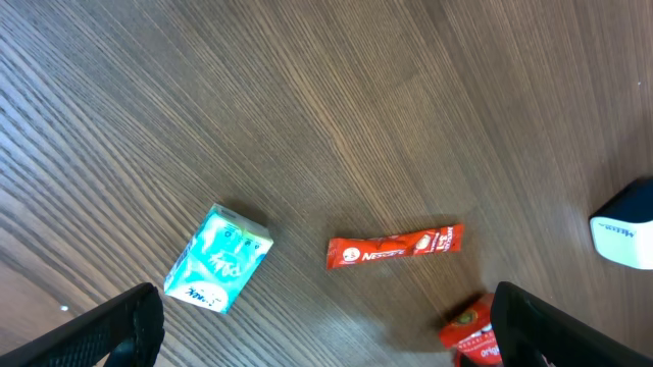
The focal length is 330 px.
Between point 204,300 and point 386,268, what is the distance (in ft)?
0.58

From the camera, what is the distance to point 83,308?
9.79 inches

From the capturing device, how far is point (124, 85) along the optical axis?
0.21 meters

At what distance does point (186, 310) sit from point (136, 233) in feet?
0.27

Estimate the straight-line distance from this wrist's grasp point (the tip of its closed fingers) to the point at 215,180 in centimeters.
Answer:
18.3

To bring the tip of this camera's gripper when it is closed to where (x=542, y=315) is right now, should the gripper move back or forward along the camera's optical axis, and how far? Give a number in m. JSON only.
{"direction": "back", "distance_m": 0.022}

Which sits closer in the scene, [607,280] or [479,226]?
[479,226]

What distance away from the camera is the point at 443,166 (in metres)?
0.33

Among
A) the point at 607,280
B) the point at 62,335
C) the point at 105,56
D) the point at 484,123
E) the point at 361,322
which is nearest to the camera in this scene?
the point at 62,335

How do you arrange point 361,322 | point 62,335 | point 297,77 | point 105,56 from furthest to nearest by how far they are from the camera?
point 361,322 → point 297,77 → point 105,56 → point 62,335

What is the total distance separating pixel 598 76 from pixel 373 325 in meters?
0.37

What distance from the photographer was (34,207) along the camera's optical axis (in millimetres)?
218

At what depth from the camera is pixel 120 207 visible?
23.6cm

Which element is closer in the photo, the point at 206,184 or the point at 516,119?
the point at 206,184

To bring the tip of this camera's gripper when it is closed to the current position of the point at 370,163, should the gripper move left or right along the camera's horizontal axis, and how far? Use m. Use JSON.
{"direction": "right", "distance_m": 0.040}

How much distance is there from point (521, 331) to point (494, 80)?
0.29m

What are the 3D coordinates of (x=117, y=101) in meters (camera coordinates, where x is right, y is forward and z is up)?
(-0.138, 0.216, 0.055)

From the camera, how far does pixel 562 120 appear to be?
14.28 inches

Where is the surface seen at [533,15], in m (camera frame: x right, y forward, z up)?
(0.192, 0.306, 0.158)

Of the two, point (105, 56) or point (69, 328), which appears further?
point (105, 56)

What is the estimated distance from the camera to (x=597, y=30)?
1.111ft

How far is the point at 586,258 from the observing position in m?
0.46

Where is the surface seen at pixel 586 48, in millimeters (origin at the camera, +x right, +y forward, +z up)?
(270, 342, 142)

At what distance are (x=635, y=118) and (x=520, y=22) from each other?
9.18 inches

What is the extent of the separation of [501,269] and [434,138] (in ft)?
0.69

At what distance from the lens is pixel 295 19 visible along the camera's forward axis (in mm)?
237

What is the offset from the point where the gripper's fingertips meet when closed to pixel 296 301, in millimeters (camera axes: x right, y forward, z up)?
(-29, 219, -77)
